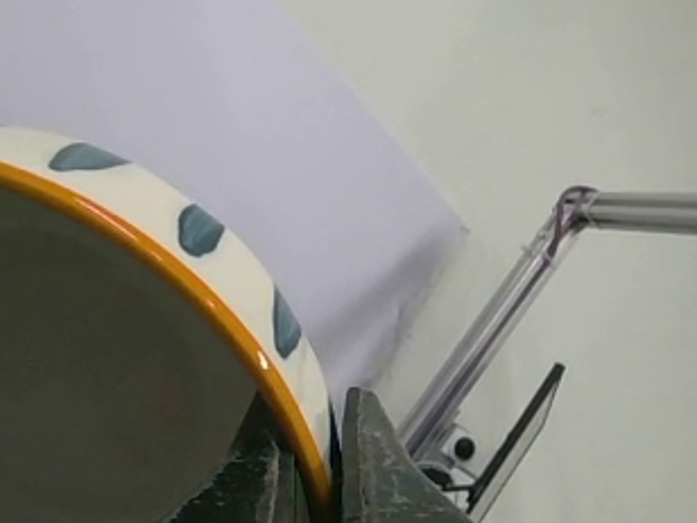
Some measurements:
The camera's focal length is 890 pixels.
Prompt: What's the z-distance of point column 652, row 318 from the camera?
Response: 103.8 centimetres

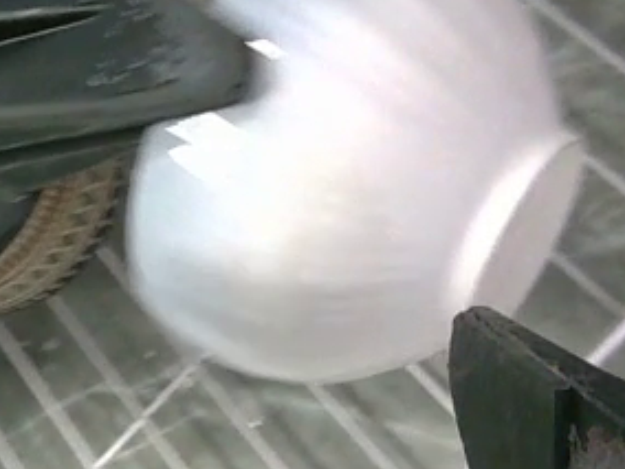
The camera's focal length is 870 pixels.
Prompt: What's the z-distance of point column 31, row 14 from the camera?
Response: 16.9 centimetres

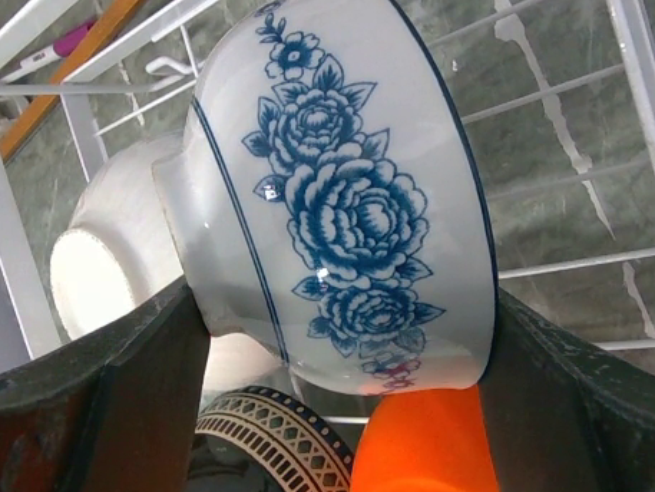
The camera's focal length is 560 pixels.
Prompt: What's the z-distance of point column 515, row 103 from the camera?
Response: 21.1 centimetres

